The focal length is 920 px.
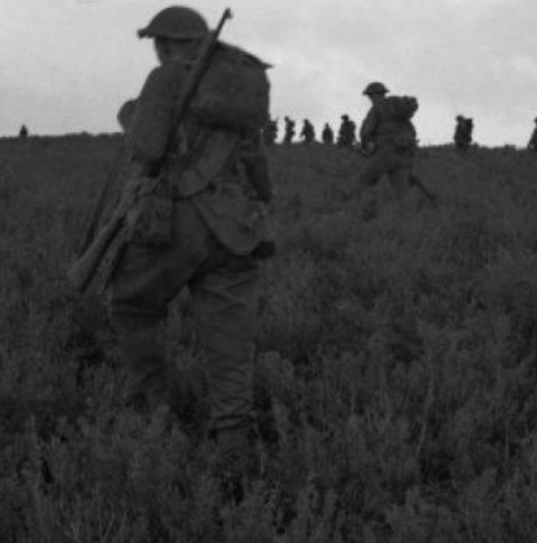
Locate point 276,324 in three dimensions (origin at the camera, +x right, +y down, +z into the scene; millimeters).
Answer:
(51, 324, 5737)

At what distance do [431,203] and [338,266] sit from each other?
5.83 meters

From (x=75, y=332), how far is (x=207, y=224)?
193 cm

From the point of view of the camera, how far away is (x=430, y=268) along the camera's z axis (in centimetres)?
720

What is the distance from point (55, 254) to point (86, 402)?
3.43 m

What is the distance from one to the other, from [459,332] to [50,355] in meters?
2.25

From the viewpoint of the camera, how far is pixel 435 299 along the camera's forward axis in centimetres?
629

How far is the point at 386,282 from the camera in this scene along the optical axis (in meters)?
6.92

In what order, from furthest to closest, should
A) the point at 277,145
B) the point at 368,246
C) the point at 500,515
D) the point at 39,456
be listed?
the point at 277,145
the point at 368,246
the point at 39,456
the point at 500,515

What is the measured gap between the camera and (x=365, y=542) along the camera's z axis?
3.31 m

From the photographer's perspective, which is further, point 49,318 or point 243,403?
point 49,318

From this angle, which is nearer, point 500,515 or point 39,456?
point 500,515

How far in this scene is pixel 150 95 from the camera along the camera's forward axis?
4.17 m

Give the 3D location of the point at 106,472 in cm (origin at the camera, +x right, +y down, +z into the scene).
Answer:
(-61, 76, 365)

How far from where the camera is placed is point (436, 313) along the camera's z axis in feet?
20.3

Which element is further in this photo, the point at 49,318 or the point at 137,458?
the point at 49,318

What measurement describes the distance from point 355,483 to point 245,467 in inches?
19.4

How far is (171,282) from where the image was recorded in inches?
171

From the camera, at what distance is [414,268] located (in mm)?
7233

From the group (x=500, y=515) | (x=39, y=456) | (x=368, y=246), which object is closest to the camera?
(x=500, y=515)

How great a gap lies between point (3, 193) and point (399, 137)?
5855 mm

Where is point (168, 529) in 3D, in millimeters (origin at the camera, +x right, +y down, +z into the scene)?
(-345, 906, 3364)

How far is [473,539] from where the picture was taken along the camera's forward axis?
304 cm
